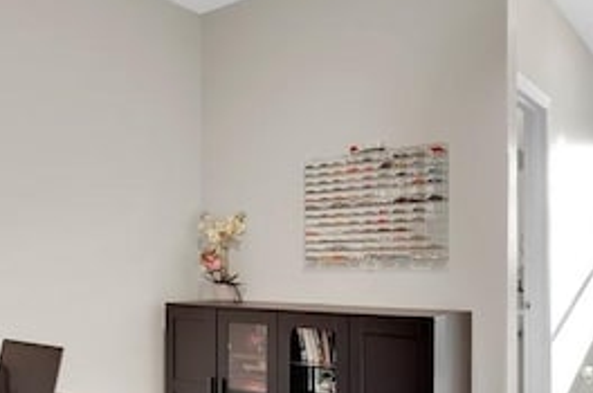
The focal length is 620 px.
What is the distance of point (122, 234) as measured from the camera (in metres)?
3.48

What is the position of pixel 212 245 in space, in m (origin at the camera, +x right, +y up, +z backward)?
(-0.53, -0.33, -3.86)

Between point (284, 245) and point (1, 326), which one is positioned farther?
point (284, 245)

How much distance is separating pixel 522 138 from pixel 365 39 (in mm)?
1348

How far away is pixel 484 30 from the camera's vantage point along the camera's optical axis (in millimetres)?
3057

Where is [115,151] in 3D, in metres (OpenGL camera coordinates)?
(-1.02, 0.23, -3.49)

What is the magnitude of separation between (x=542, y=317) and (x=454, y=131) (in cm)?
151

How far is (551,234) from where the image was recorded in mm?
3954

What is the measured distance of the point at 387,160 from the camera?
3.28 metres

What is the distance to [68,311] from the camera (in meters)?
3.14

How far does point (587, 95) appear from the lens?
16.4ft

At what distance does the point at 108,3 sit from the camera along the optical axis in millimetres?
3555

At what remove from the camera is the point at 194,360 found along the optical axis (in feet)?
11.2

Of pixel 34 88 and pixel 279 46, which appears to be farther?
pixel 279 46

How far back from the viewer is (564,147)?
4.40 meters

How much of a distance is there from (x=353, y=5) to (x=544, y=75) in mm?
1341

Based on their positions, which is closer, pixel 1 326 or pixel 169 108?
pixel 1 326

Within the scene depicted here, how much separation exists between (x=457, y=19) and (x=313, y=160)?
3.33 feet

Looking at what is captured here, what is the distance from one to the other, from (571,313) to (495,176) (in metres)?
1.94

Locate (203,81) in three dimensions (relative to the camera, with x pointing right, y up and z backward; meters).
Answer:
(-0.61, 0.71, -4.12)

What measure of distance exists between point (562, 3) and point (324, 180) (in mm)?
2007
